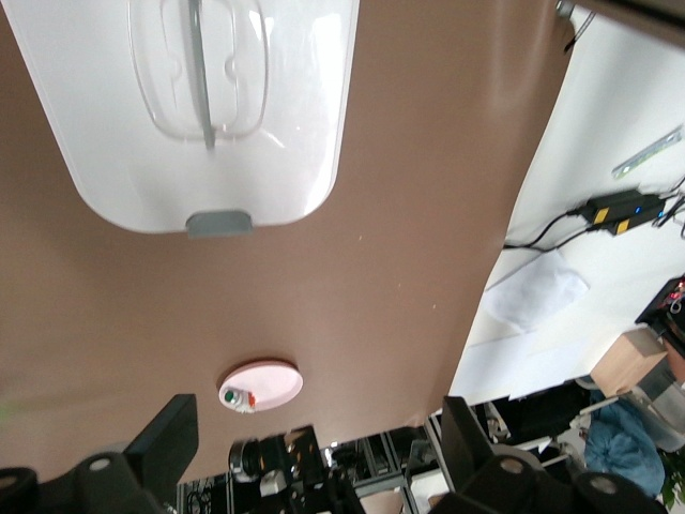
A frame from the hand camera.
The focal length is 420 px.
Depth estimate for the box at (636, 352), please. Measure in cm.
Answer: About 124.6 centimetres
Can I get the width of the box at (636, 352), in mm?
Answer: About 132 millimetres
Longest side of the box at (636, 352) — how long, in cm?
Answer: About 24.8 centimetres
